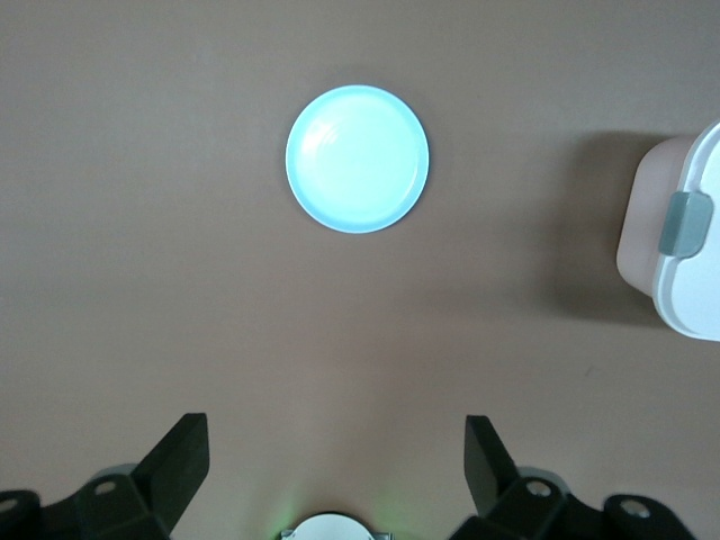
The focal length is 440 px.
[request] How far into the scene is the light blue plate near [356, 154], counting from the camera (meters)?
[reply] around 0.575 meters
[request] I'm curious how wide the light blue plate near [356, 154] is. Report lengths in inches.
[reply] around 7.3 inches
